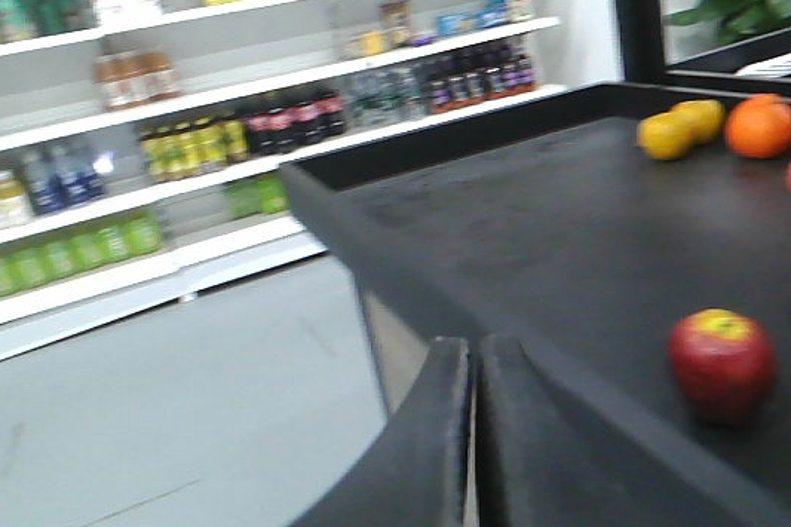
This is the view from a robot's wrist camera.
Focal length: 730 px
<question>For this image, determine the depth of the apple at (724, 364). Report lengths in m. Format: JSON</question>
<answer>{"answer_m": 0.528}</answer>
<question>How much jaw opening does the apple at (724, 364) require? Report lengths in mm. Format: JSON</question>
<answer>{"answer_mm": 74}</answer>
